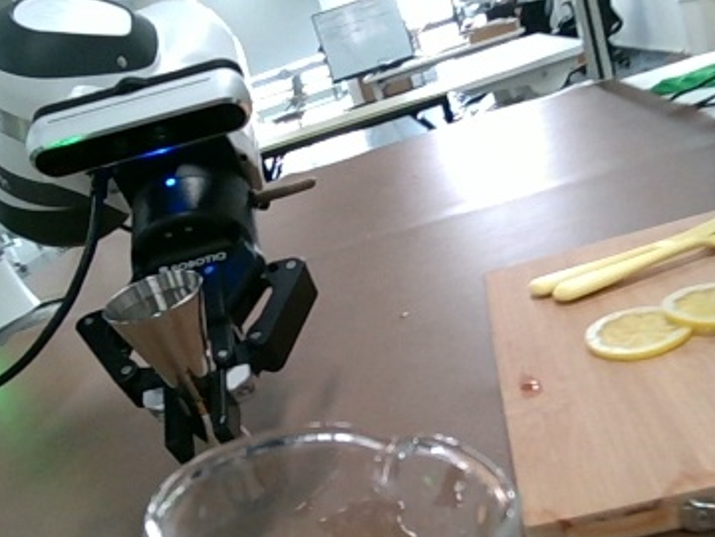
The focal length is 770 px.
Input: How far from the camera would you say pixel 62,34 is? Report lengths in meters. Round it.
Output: 0.52
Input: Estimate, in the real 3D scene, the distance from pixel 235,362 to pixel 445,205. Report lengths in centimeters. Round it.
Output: 59
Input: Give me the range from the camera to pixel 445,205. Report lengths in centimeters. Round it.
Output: 96
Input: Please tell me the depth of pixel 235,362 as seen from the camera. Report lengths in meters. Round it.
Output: 0.40
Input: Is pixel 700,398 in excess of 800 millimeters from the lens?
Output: Nope
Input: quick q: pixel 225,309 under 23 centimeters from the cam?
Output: Nope
